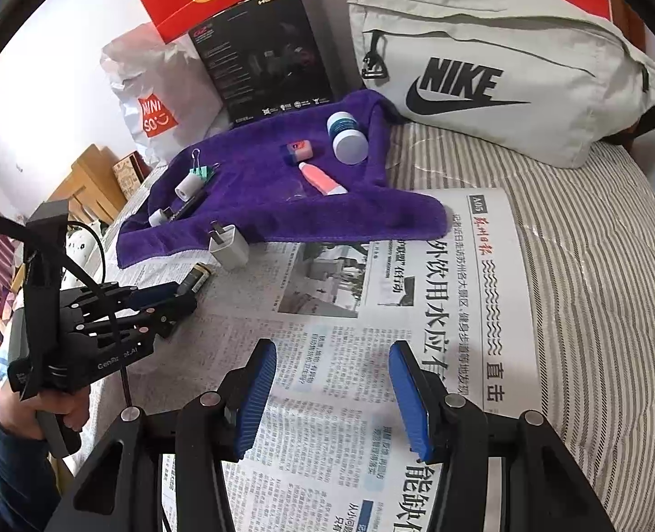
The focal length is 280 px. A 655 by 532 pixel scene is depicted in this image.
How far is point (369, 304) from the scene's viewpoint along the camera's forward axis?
0.183 m

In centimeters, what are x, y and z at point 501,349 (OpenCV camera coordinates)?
(10.2, 4.9, 13.5)

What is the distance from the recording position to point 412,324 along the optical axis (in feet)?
0.539

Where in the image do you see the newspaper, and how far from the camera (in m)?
(418, 307), 0.170 m

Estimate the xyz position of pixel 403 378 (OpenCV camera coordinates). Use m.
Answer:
(0.028, 0.042, 0.095)

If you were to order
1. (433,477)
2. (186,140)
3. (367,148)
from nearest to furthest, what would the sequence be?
(433,477)
(367,148)
(186,140)

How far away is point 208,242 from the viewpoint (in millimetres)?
261

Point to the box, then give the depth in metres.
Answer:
[196, 278], 0.237 metres

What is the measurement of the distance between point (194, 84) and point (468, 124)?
45.3cm

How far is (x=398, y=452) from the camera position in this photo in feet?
0.392

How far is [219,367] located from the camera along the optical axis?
18.3cm

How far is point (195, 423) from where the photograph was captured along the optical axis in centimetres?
6.3

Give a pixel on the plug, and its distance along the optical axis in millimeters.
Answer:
[230,248], 225 millimeters

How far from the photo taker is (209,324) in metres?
0.211

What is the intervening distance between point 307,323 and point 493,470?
15.2cm

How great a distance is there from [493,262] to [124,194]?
1108 millimetres

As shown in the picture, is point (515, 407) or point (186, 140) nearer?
point (515, 407)

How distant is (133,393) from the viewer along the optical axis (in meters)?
0.185

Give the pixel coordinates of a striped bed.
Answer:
(599, 284)

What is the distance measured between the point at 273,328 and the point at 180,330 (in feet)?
0.312

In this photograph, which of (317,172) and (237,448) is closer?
(237,448)
